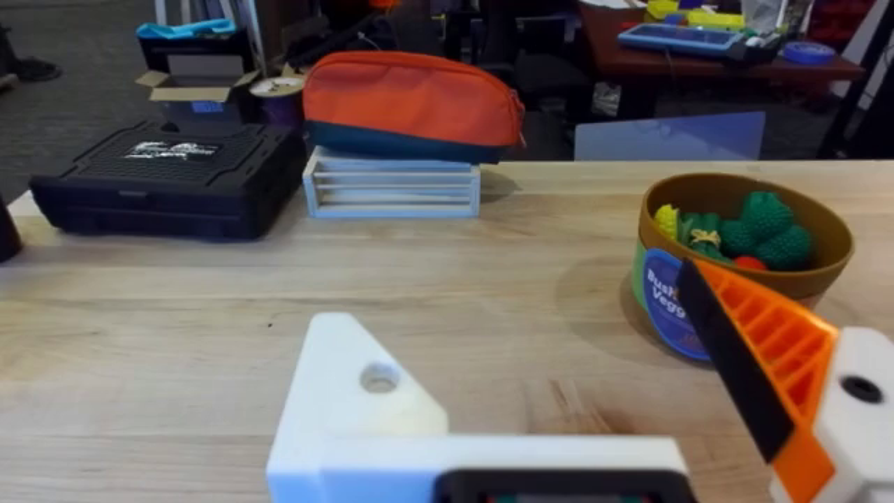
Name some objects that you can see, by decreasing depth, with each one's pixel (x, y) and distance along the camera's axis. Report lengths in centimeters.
1. cardboard box: [196, 87]; 265.9 cm
2. black office chair: [539, 73]; 217.4 cm
3. blue tablet: [658, 37]; 144.1 cm
4. blue tape roll: [796, 52]; 136.9 cm
5. white wooden crate: [335, 185]; 54.7 cm
6. orange pencil pouch: [387, 104]; 52.3 cm
7. black plastic case: [147, 178]; 50.3 cm
8. brown bucket: [724, 194]; 42.3 cm
9. green toy vegetable: [701, 229]; 39.9 cm
10. yellow toy corn: [665, 217]; 38.5 cm
11. green toy vegetable: [766, 229]; 37.3 cm

